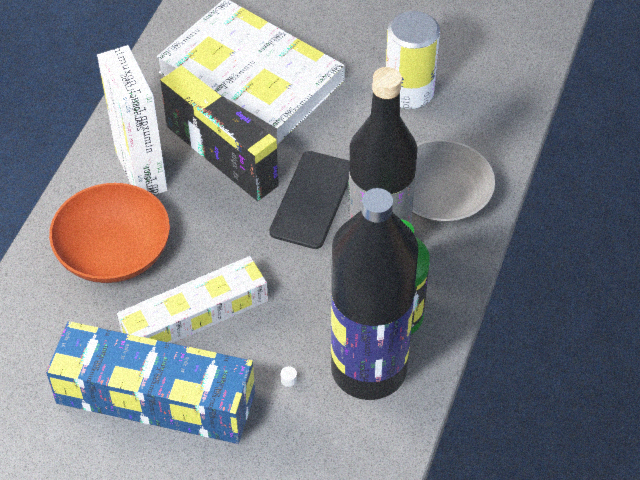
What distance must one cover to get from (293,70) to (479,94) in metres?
0.251

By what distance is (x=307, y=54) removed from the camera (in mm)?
1819

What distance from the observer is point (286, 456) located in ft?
4.918

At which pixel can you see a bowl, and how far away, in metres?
(109,232), 1.678 metres

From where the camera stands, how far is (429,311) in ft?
5.289

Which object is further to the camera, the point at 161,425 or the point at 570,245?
the point at 570,245

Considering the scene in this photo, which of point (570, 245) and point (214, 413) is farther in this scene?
point (570, 245)

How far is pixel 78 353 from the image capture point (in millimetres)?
1496

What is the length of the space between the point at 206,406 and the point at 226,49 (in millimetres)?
570

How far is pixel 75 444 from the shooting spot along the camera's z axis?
1.509 meters

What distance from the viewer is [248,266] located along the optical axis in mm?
1602

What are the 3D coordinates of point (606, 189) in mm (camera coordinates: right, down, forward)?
(551, -97, 2614)

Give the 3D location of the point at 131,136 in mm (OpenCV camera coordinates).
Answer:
(-224, -123, 1616)

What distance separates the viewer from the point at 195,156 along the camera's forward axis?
175.5 cm

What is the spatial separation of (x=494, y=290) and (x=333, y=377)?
0.970 meters

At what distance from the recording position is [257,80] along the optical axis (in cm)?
179.1

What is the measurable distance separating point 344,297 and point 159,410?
256 millimetres

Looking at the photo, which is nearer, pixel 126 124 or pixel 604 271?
pixel 126 124
